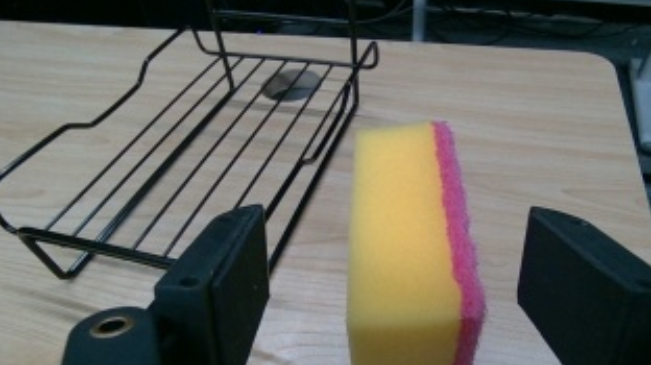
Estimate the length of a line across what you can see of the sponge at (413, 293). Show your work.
Real size ~ 2.9 cm
Endpoints: (349, 293), (483, 293)
Apparent size = 483 - 349 = 134 px
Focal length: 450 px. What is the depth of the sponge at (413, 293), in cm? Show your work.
Depth = focal length * real size / apparent size = 450 * 2.9 / 134 = 9.7 cm
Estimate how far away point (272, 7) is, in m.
1.69
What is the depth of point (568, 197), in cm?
26.5
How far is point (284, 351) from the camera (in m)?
0.21
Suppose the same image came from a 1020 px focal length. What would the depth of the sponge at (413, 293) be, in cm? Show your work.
Depth = focal length * real size / apparent size = 1020 * 2.9 / 134 = 22.1 cm
